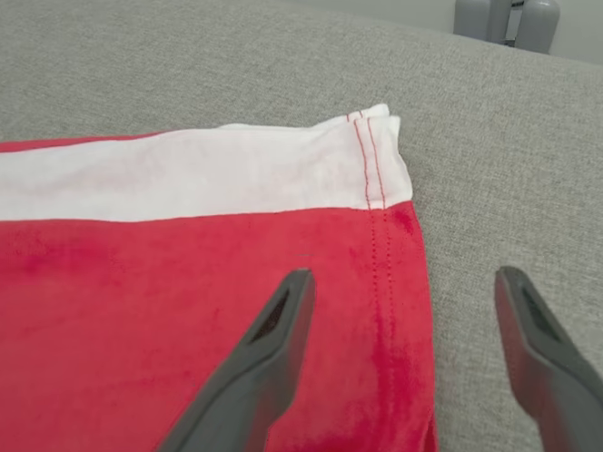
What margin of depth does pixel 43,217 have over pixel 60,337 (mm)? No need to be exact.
23mm.
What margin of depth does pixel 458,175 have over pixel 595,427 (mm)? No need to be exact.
112mm.
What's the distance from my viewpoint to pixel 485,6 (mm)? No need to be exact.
455mm.
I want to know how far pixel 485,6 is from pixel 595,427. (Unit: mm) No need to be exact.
502mm.
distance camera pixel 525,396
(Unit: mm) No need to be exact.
78mm.
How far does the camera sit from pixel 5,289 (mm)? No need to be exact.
164mm.
